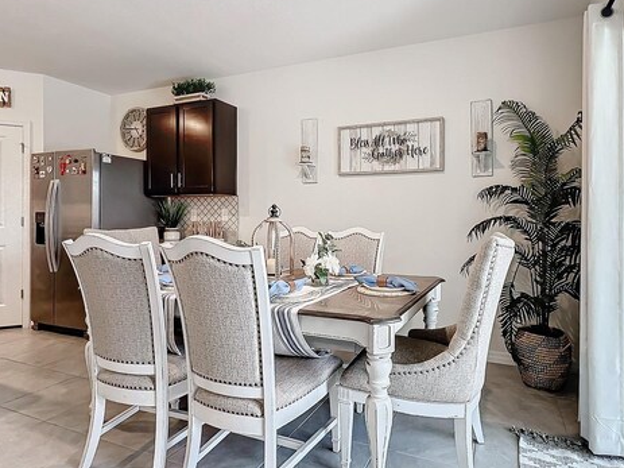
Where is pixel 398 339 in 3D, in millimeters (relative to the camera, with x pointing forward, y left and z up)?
(2022, -463, -550)

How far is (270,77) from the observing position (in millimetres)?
4009

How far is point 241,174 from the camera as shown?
167 inches

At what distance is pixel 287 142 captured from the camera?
3.93m

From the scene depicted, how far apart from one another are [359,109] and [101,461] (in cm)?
305

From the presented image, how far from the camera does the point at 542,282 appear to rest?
2470mm

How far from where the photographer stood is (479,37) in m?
2.99

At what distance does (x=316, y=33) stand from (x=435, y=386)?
2825 millimetres

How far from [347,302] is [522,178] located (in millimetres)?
1996

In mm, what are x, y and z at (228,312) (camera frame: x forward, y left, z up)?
(1441, 288, -275)

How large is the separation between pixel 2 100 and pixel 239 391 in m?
4.58

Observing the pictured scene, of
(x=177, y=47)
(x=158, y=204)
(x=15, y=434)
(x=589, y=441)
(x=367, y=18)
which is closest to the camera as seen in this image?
(x=589, y=441)

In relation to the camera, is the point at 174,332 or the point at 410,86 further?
the point at 410,86

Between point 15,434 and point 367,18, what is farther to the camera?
point 367,18

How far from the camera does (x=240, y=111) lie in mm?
4202

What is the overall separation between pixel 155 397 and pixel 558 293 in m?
2.41

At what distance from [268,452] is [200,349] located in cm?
45

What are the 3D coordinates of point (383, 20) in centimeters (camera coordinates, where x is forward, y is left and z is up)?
(288, -56, 165)

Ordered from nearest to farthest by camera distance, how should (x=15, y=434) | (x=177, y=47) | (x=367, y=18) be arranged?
1. (x=15, y=434)
2. (x=367, y=18)
3. (x=177, y=47)

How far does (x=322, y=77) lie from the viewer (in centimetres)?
371

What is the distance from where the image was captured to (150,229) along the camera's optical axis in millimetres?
2945

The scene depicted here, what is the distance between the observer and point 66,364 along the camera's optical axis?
3386 mm
